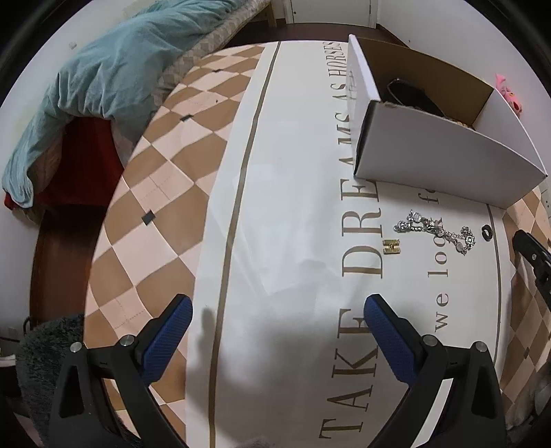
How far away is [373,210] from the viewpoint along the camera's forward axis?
134 mm

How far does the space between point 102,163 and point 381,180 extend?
19.28 inches

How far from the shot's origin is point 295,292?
123mm

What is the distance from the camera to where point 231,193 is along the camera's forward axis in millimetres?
152

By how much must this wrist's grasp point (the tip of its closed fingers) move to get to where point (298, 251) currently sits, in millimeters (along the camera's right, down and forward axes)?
(13, -24, 1)

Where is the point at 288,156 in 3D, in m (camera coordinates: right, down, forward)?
(0.009, -0.061, 0.157)

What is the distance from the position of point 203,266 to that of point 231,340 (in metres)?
0.053

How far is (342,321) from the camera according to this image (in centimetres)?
11.4

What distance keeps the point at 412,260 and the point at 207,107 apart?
0.244m

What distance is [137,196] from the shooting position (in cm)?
16.7

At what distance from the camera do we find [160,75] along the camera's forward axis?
0.259 m

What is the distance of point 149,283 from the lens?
5.39 inches

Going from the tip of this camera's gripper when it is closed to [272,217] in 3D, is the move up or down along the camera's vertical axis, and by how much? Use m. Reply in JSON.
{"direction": "up", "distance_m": 0.046}

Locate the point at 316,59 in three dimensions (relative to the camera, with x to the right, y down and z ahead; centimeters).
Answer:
(5.4, -23.9, 21.3)

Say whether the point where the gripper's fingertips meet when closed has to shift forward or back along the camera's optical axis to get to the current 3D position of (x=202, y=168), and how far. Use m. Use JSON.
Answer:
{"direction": "forward", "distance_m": 0.034}

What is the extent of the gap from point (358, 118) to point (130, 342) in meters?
0.168

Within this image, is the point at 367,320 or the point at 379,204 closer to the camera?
the point at 367,320

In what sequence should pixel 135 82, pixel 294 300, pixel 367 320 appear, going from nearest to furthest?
pixel 367 320
pixel 294 300
pixel 135 82

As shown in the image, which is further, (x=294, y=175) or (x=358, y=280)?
(x=294, y=175)

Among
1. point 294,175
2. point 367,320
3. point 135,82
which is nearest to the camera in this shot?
point 367,320

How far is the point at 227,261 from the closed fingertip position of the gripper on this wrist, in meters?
0.037

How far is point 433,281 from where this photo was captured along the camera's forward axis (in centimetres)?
11.2

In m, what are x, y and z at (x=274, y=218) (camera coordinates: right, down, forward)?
(-0.001, -0.010, 0.141)

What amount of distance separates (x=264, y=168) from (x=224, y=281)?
88 millimetres

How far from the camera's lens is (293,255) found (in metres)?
0.131

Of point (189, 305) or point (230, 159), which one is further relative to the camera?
point (230, 159)

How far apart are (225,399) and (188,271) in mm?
92
